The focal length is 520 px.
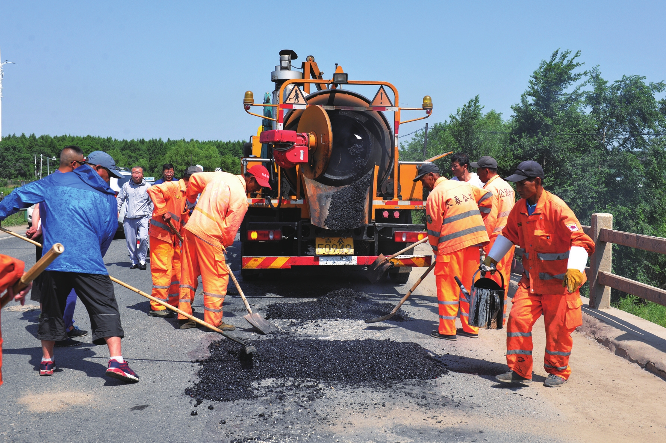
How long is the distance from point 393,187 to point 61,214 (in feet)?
14.7

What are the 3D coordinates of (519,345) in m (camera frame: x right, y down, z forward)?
(1.38, 0.92, 3.87)

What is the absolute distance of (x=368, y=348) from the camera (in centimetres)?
452

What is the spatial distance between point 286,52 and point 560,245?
6326 mm

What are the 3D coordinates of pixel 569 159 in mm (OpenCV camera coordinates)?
(13153, -3421, 28938)

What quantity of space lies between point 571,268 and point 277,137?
12.3 ft

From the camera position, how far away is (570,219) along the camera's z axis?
3.70m

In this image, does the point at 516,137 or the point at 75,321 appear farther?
the point at 516,137

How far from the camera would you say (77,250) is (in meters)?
3.82

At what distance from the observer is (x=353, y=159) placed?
6.62 m

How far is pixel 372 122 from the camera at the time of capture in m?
6.99

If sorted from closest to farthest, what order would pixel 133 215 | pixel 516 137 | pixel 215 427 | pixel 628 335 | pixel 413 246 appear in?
pixel 215 427 → pixel 628 335 → pixel 413 246 → pixel 133 215 → pixel 516 137

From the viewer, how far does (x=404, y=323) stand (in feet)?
18.9

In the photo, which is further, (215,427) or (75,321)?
(75,321)

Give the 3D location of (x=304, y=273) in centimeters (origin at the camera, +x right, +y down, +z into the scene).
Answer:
(-48, 88, 886)

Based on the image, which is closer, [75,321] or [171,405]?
[171,405]

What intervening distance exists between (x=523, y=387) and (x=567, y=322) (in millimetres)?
590

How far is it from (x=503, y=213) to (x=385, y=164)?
195cm

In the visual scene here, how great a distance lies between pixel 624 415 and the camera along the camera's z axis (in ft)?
11.2

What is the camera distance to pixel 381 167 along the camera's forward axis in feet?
23.6

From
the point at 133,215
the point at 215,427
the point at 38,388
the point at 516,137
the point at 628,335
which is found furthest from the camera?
the point at 516,137

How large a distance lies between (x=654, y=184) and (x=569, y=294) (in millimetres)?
31088

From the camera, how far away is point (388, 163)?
7.25 m
